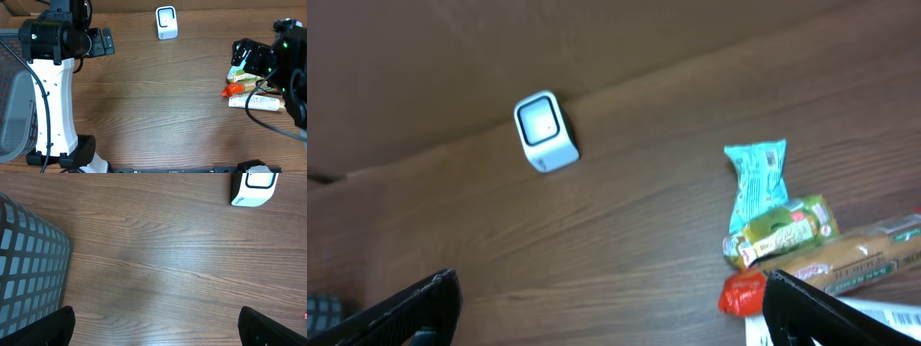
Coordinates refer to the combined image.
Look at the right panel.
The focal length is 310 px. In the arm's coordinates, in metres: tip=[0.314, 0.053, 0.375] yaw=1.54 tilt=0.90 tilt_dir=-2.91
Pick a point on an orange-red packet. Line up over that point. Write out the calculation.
Orange-red packet: pixel (743, 292)
Spot straight below the gripper: (700, 309)
Offset right in the image ~ 0.056 m
Offset up in the image ~ 0.017 m
Image right, in the arm's axes = (cos(yaw), sin(yaw)) = (cos(1.54), sin(1.54)) = (0.031, 1.000)
Image up, in the arm's axes = (-sin(yaw), cos(yaw)) = (-1.000, 0.031)
Move = offset right * image right + offset up * image up = 0.056 * (0.031, 1.000) + 0.017 * (-1.000, 0.031) = (-0.015, 0.057) m
New position = tip + move = (0.314, 0.053) + (-0.015, 0.057) = (0.299, 0.110) m
Distance to move = sqrt((-0.015)**2 + 0.057**2) = 0.059 m
Lined up to begin with (within 0.02 m)? 0.059 >= 0.02, so no
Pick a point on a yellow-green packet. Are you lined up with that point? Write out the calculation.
Yellow-green packet: pixel (784, 231)
Spot straight below the gripper: (700, 309)
Offset right in the image ~ 0.113 m
Offset up in the image ~ 0.088 m
Image right, in the arm's axes = (cos(yaw), sin(yaw)) = (cos(1.54), sin(1.54)) = (0.031, 1.000)
Image up, in the arm's axes = (-sin(yaw), cos(yaw)) = (-1.000, 0.031)
Move = offset right * image right + offset up * image up = 0.113 * (0.031, 1.000) + 0.088 * (-1.000, 0.031) = (-0.084, 0.116) m
New position = tip + move = (0.314, 0.053) + (-0.084, 0.116) = (0.230, 0.169) m
Distance to move = sqrt((-0.084)**2 + 0.116**2) = 0.143 m
Lined up (within 0.02 m)? 0.143 >= 0.02, so no
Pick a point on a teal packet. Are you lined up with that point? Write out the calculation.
Teal packet: pixel (758, 183)
Spot straight below the gripper: (700, 309)
Offset right in the image ~ 0.100 m
Offset up in the image ~ 0.165 m
Image right, in the arm's axes = (cos(yaw), sin(yaw)) = (cos(1.54), sin(1.54)) = (0.031, 1.000)
Image up, in the arm's axes = (-sin(yaw), cos(yaw)) = (-1.000, 0.031)
Move = offset right * image right + offset up * image up = 0.100 * (0.031, 1.000) + 0.165 * (-1.000, 0.031) = (-0.162, 0.105) m
New position = tip + move = (0.314, 0.053) + (-0.162, 0.105) = (0.152, 0.158) m
Distance to move = sqrt((-0.162)**2 + 0.105**2) = 0.193 m
Lined up (within 0.02 m)? 0.193 >= 0.02, so no
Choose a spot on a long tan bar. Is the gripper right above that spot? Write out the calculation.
Long tan bar: pixel (868, 252)
Spot straight below the gripper: (700, 309)
Offset right in the image ~ 0.188 m
Offset up in the image ~ 0.056 m
Image right, in the arm's axes = (cos(yaw), sin(yaw)) = (cos(1.54), sin(1.54)) = (0.031, 1.000)
Image up, in the arm's axes = (-sin(yaw), cos(yaw)) = (-1.000, 0.031)
Move = offset right * image right + offset up * image up = 0.188 * (0.031, 1.000) + 0.056 * (-1.000, 0.031) = (-0.050, 0.190) m
New position = tip + move = (0.314, 0.053) + (-0.050, 0.190) = (0.264, 0.243) m
Distance to move = sqrt((-0.050)**2 + 0.190**2) = 0.196 m
Lined up (within 0.02 m)? 0.196 >= 0.02, so no
